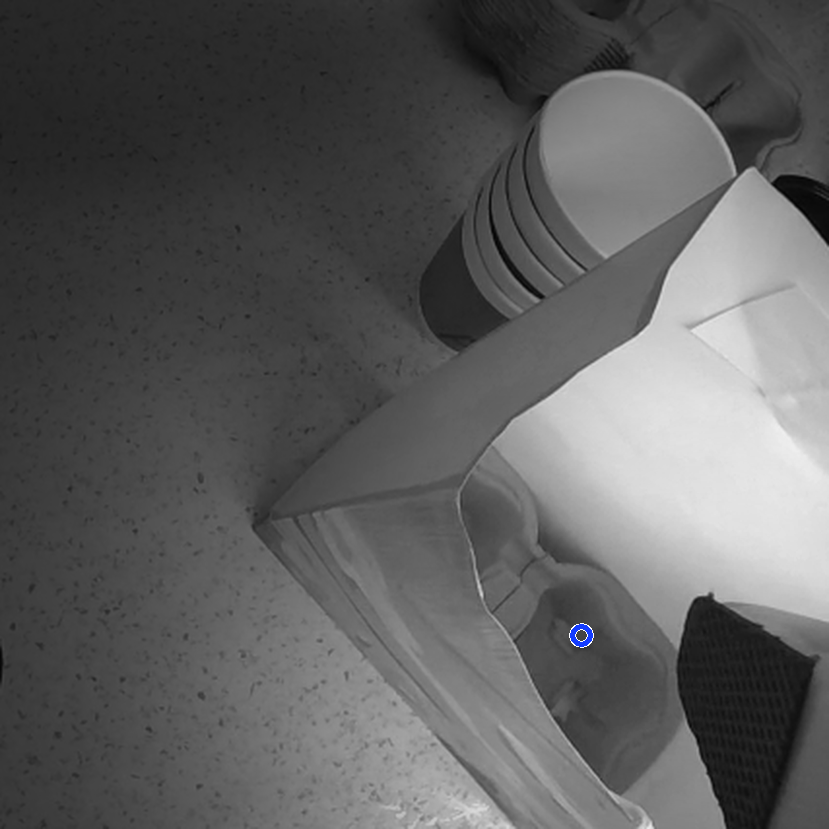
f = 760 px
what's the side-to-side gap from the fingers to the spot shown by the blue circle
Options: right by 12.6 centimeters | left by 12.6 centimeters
right by 12.6 centimeters
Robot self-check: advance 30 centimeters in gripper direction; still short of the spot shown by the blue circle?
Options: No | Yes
No
